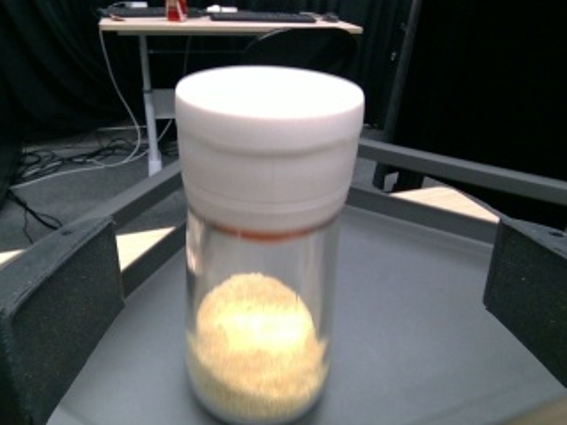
Depth estimate for the point at (450, 46), please. In m, please.

about 1.17 m

Find the distance between the point at (378, 92) and the camera. In m, please.

about 2.49 m

Give the range difference of the point at (142, 119) relative to the point at (482, 176). In m, please.

about 1.83 m

Tell me the distance from the viewpoint to the point at (369, 32). In m, please.

about 2.24 m

Is the point at (93, 50) or is the point at (530, 98) the farther one from the camera?

the point at (93, 50)

